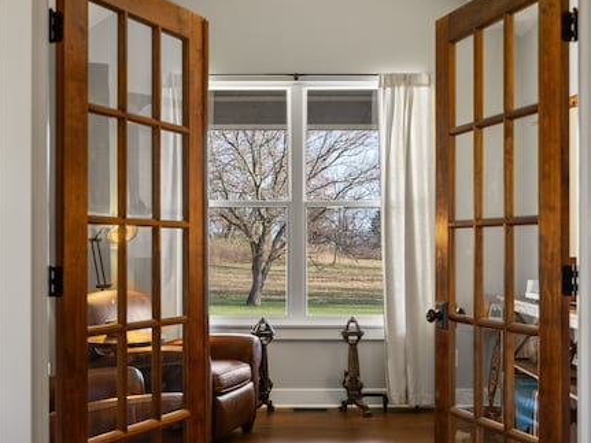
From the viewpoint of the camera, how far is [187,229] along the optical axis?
230 centimetres

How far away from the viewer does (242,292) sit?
5299 mm

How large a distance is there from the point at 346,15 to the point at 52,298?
391 cm

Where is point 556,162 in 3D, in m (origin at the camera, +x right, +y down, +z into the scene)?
(0.78, -0.18, 1.96)

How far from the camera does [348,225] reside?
5274 mm

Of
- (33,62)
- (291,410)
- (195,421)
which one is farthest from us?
(291,410)

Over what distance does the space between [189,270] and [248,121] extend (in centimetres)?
313

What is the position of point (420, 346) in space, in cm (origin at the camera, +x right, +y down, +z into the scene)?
(96, 96, 493)

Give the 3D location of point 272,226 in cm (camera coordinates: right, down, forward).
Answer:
(-19, 5, 528)

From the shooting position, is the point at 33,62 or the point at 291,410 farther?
the point at 291,410

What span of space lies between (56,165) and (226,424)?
2.43 m

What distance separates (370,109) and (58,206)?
12.2 ft

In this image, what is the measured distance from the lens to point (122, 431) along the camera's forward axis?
2.04 meters

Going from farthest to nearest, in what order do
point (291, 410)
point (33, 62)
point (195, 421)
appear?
point (291, 410), point (195, 421), point (33, 62)

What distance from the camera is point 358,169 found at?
17.3 ft

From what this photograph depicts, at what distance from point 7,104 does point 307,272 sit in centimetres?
370

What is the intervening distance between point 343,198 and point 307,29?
137 cm

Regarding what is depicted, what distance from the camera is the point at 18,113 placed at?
1766 millimetres

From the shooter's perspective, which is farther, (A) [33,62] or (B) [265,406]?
(B) [265,406]

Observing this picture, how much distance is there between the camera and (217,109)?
5.25 meters

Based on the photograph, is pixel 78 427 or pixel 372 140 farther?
pixel 372 140

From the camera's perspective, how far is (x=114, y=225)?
2.05m

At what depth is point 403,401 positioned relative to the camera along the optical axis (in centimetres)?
489
